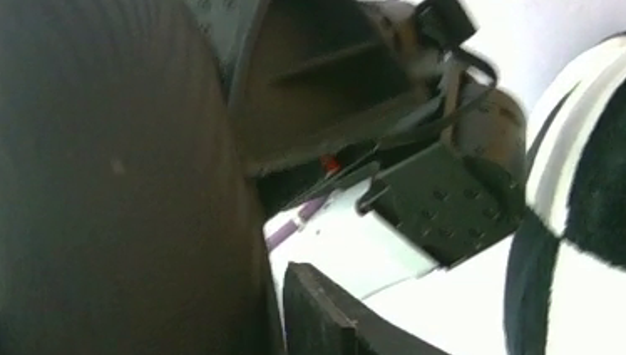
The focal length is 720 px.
Of the pair the surface at [173, 27] and the surface at [77, 297], the one farther out is the surface at [173, 27].
The extra depth of the surface at [404, 164] over the surface at [322, 109] is 12.5 cm.
The surface at [513, 87] is at a depth of 80.0 cm.
The straight-line distance between the surface at [417, 208] and the surface at [77, 297] is 24.9 cm.
Seen from the camera, the surface at [417, 208] lies at a depth of 35.6 cm.
In this image, the depth of the surface at [516, 205] is roughly 34.5 cm.
The estimated distance from the surface at [513, 87] to the surface at [404, 164] is 49.1 cm.
